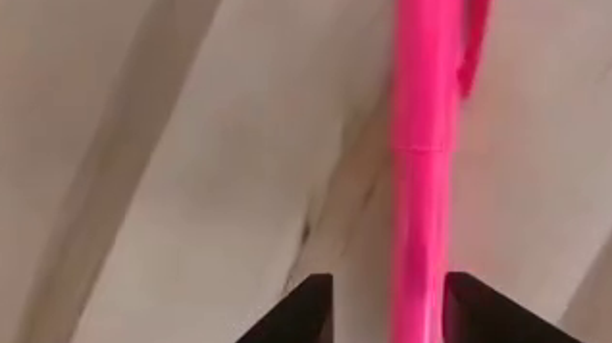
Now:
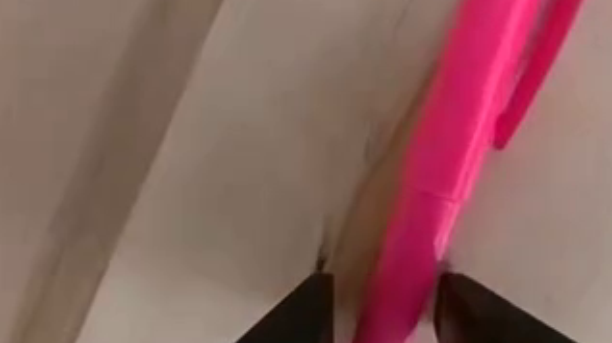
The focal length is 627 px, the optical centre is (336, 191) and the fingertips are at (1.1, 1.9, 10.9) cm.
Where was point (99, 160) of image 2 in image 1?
[110, 142]
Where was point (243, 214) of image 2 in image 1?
[238, 191]
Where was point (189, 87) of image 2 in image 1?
[191, 76]
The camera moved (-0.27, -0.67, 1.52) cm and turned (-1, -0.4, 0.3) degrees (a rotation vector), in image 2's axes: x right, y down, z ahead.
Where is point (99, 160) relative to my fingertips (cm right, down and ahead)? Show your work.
Same point in image 1: (110, 142)
Lens distortion: small
Without the rotation = (110, 142) rotated by (1, 0.4, -0.3) degrees = (114, 132)
Disparity in y = 132 - 160 = -28 px
Pixels from centre = 132 - 191 = -59 px
Depth = (focal length * move down - pixels from centre * move ahead) / disparity = (627 * (-0.67) - (-59) * 1.52) / (-28) = (-420.09 - (-89.68)) / (-28) = -330.41 / (-28) = 11.8 cm
Right of the camera = (x - centre x) * depth / focal length = (99 - 336) * 11.8 / 627 = -4.5 cm
Down from the camera = (y - centre y) * depth / focal length = (160 - 191) * 11.8 / 627 = -0.6 cm
From the fingertips = (right, down, depth) - fingertips = (-4.5, -0.6, 11.8) - (1.1, 1.9, 10.9) = (-5.6, -2.5, 0.9) cm
Between the fingers? no
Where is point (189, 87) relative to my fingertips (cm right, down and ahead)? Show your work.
Same point in image 1: (191, 76)
Lens distortion: small
Without the rotation = (191, 76) rotated by (1, 0.4, -0.3) degrees = (194, 66)
Disparity in y = 66 - 87 = -21 px
Pixels from centre = 66 - 191 = -125 px
Depth = (focal length * move down - pixels from centre * move ahead) / disparity = (627 * (-0.67) - (-125) * 1.52) / (-21) = (-420.09 - (-190)) / (-21) = -230.09 / (-21) = 11.0 cm
Right of the camera = (x - centre x) * depth / focal length = (189 - 336) * 11.0 / 627 = -2.6 cm
Down from the camera = (y - centre y) * depth / focal length = (87 - 191) * 11.0 / 627 = -1.8 cm
From the fingertips = (right, down, depth) - fingertips = (-2.6, -1.8, 11.0) - (1.1, 1.9, 10.9) = (-3.7, -3.7, 0.1) cm
Between the fingers? no
